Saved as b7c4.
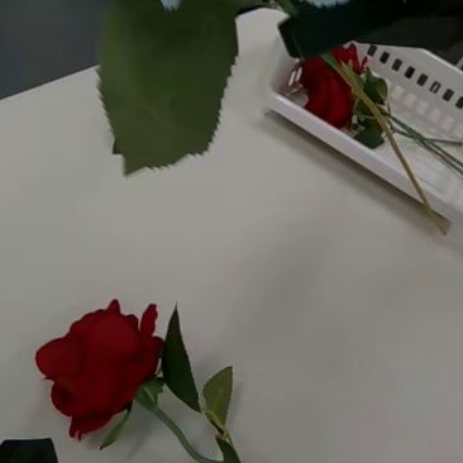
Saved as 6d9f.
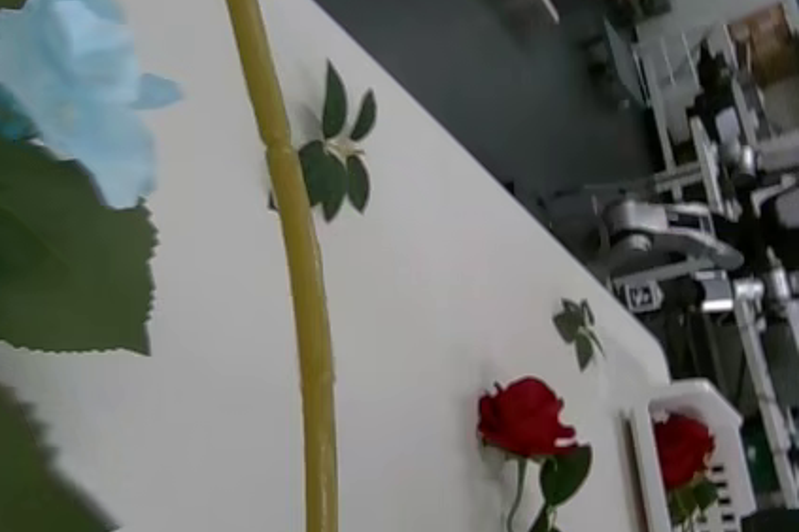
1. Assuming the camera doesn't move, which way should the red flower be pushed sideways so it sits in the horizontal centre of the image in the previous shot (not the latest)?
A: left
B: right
B
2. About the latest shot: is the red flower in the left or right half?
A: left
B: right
B
